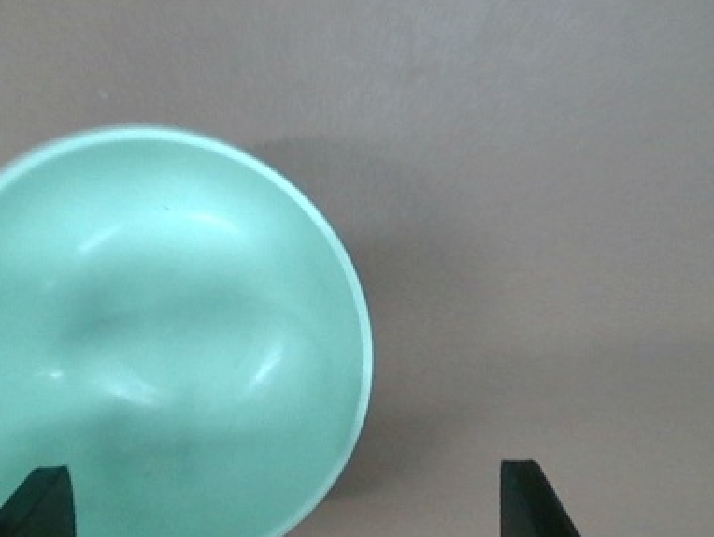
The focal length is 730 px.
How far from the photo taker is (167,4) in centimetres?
24.1

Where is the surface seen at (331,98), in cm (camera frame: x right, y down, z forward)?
(-0.9, -5.9, 24.8)

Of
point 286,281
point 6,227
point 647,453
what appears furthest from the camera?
point 647,453

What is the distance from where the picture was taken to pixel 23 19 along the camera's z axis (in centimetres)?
24.0

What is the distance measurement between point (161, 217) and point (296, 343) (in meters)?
0.06

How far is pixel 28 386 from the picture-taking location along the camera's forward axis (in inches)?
9.30

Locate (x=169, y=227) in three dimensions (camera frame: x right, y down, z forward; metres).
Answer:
(-0.063, -0.014, 0.239)

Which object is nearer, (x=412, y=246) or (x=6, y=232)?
(x=6, y=232)

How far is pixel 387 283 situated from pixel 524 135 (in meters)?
0.07

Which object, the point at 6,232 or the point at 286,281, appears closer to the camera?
the point at 6,232

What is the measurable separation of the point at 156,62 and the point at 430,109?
0.10m

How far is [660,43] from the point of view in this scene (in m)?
0.25

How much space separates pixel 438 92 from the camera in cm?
24.9

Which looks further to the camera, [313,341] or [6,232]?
[313,341]

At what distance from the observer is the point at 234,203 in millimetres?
233

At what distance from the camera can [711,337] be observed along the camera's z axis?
264 mm

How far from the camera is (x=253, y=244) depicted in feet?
0.79

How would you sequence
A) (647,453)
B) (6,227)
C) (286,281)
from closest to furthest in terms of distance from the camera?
(6,227), (286,281), (647,453)

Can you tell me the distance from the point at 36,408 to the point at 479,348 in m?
0.15

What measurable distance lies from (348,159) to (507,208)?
5.9cm

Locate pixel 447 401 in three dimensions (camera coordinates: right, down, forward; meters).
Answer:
(0.032, 0.047, 0.263)

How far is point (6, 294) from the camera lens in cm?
22.6

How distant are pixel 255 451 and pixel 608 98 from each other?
0.17m
